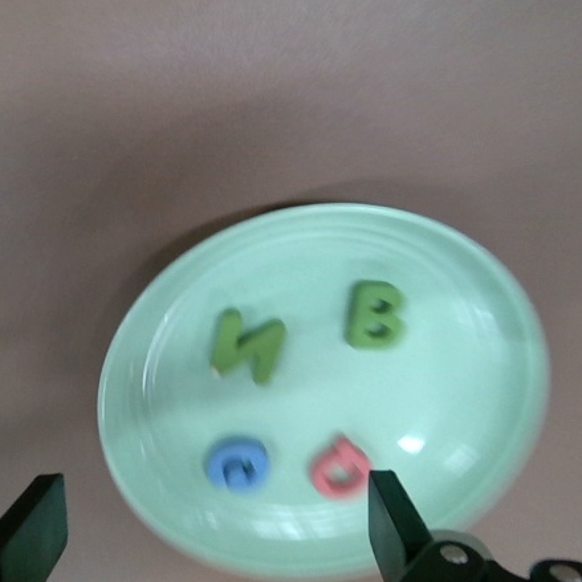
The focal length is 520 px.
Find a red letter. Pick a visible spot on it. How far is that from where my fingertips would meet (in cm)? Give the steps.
Where the fingertips would meet: at (217, 480), depth ≈ 16.4 cm
Red letter: at (341, 464), depth ≈ 26.1 cm
Ahead = object depth − fingertip depth = 26.1 − 16.4 = 9.7 cm
Right of the fingertips ≈ 5.7 cm
Down from the fingertips ≈ 2.7 cm
Straight-line distance = √(ahead² + right² + down²) = √(9.7² + 5.7² + 2.7²) = 11.6 cm
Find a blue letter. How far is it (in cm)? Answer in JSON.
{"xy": [239, 462], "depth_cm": 26.0}
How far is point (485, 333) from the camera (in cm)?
23.2
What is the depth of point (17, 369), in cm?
24.0
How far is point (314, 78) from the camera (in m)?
0.197
